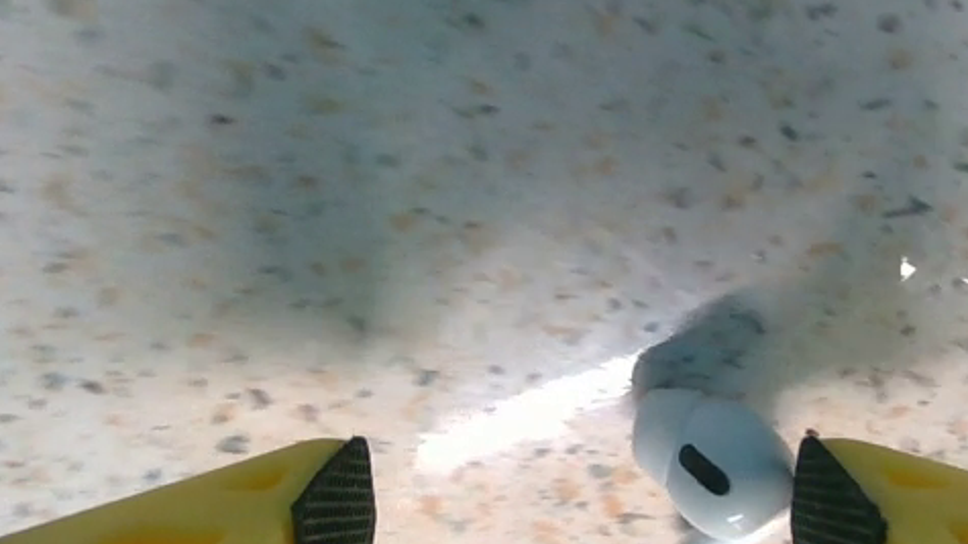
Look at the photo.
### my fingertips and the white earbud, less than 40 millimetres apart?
Yep.

